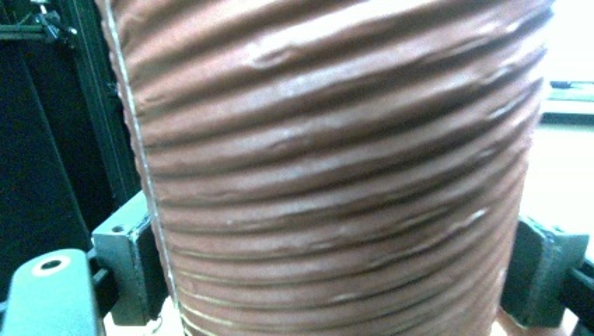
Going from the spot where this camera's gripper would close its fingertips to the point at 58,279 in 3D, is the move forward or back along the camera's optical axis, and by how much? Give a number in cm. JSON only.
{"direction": "back", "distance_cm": 5.3}

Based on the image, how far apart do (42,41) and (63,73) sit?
11.5 cm

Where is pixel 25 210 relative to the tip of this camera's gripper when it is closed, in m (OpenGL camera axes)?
(-0.928, -0.135, -0.917)

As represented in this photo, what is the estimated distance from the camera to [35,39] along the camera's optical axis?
0.997m

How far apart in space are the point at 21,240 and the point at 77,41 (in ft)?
2.349

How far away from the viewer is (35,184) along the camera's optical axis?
1.052 metres

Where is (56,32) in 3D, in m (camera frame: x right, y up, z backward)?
(-0.804, 0.458, -1.016)

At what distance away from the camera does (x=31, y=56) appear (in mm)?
997

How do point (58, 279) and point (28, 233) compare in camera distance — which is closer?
point (58, 279)

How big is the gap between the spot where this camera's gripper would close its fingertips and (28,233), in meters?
1.338

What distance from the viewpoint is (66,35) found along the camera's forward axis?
1.043 meters

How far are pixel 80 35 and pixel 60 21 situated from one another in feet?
0.205

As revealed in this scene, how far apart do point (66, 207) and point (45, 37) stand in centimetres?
61.3

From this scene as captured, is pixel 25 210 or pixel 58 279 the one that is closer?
pixel 58 279

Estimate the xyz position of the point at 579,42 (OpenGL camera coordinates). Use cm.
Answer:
(127.1, 56.4, -135.6)

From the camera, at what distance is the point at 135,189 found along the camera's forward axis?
133.7 centimetres

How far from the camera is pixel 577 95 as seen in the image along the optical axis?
4.259ft

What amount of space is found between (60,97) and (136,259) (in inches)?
52.96

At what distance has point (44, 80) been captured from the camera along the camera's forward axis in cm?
104.0

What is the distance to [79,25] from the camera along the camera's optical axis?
3.441 feet

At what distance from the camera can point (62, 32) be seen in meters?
1.031

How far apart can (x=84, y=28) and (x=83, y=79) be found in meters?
0.182

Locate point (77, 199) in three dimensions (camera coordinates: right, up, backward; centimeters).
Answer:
(-86.6, -12.3, -120.1)
